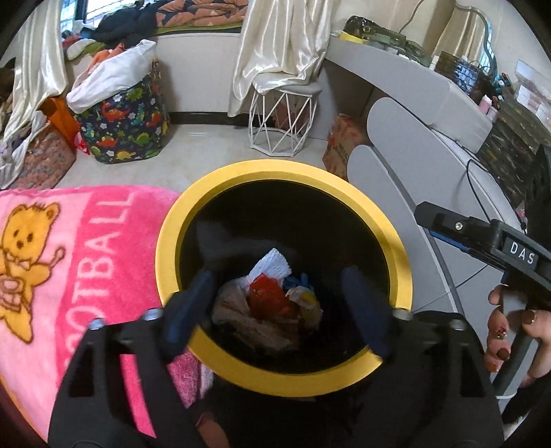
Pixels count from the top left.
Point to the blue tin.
not found

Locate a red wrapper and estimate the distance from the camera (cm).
[266, 296], 36.2 centimetres

